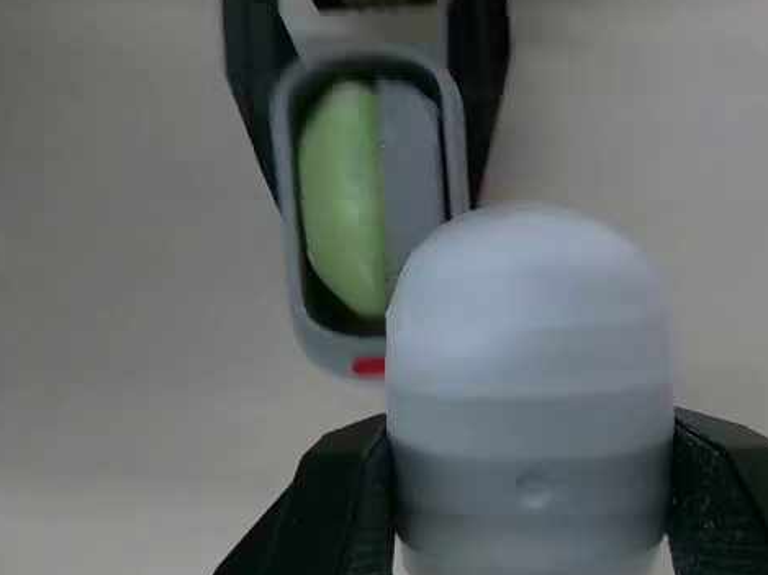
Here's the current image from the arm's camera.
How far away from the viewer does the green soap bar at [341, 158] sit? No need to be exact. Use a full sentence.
The camera is separated from the green soap bar at [341, 158] by 12 centimeters.
